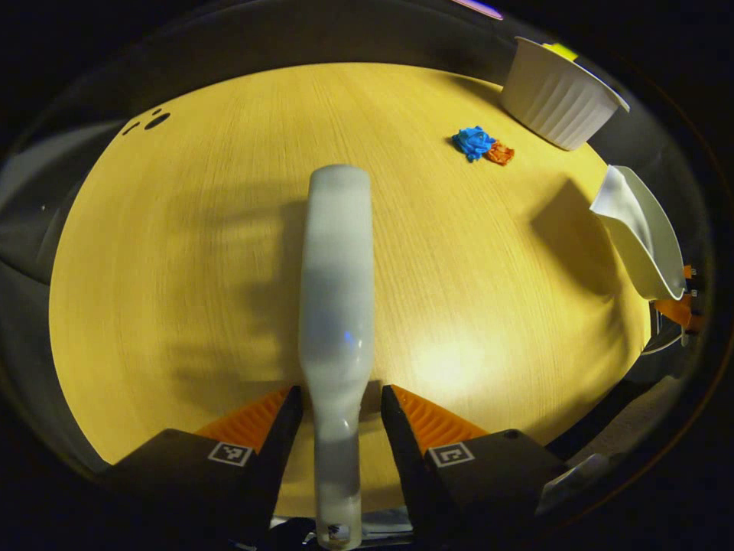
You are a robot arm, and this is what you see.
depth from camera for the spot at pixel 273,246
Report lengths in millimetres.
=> 140 millimetres
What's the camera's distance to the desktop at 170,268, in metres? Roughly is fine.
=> 0.13 metres
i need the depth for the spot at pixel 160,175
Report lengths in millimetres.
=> 139 millimetres
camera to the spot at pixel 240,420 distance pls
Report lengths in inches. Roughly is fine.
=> 3 inches
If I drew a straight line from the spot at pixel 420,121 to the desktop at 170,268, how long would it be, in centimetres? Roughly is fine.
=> 25 centimetres
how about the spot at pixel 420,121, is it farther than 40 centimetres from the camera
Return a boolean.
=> False
